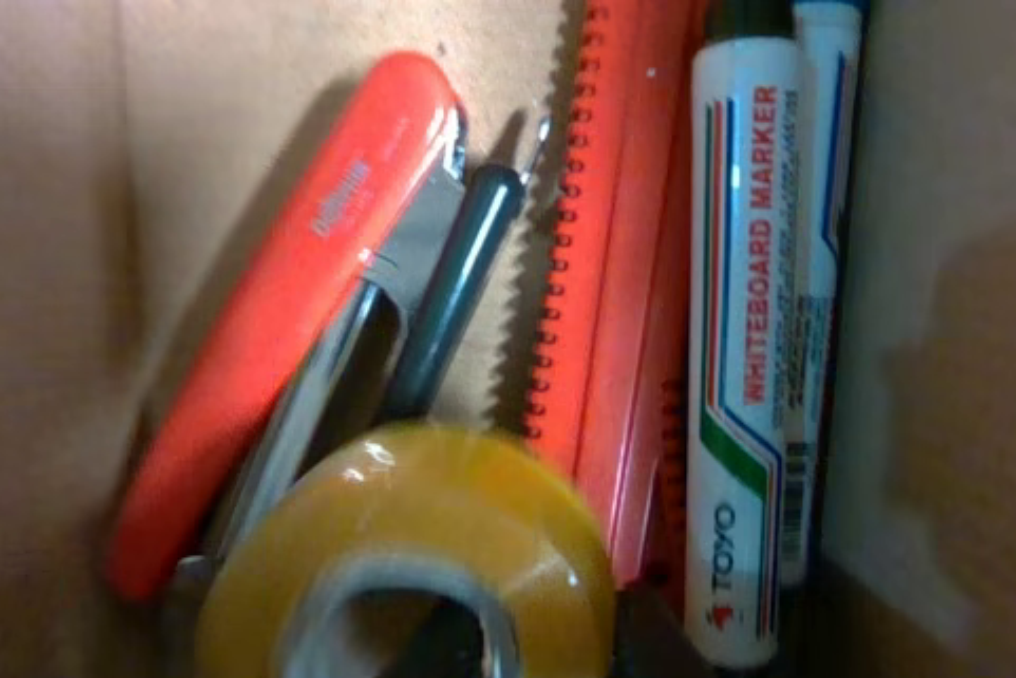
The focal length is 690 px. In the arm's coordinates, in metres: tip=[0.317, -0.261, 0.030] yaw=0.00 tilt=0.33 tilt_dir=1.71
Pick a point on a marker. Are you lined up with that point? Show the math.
Marker: pixel (824, 43)
Spot straight below the gripper: (532, 623)
Offset right in the picture ≈ 0.044 m
Offset up in the picture ≈ 0.085 m
Picture right, in the arm's axes = (cos(yaw), sin(yaw)) = (cos(0.00), sin(0.00)) = (1.000, 0.000)
Picture up, in the arm's axes = (-sin(yaw), cos(yaw)) = (0.000, 1.000)
Move = offset right × picture right + offset up × picture up = 0.044 × (1.000, 0.000) + 0.085 × (0.000, 1.000) = (0.044, 0.085) m
Goal = tip + move = (0.317, -0.261) + (0.044, 0.085) = (0.361, -0.176) m
Distance to move = √(0.044² + 0.085²) = 0.096 m
Lined up (within 0.02 m)? 0.096 ≥ 0.02, so no
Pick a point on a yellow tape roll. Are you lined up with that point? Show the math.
Yellow tape roll: pixel (431, 514)
Spot straight below the gripper: (532, 623)
Offset right in the picture ≈ -0.012 m
Offset up in the picture ≈ 0.019 m
Picture right, in the arm's axes = (cos(yaw), sin(yaw)) = (cos(0.00), sin(0.00)) = (1.000, 0.000)
Picture up, in the arm's axes = (-sin(yaw), cos(yaw)) = (0.000, 1.000)
Move = offset right × picture right + offset up × picture up = -0.012 × (1.000, 0.000) + 0.019 × (0.000, 1.000) = (-0.012, 0.019) m
Goal = tip + move = (0.317, -0.261) + (-0.012, 0.019) = (0.305, -0.242) m
Distance to move = √((-0.012)² + 0.019²) = 0.022 m
Lined up (within 0.02 m)? 0.022 ≥ 0.02, so no
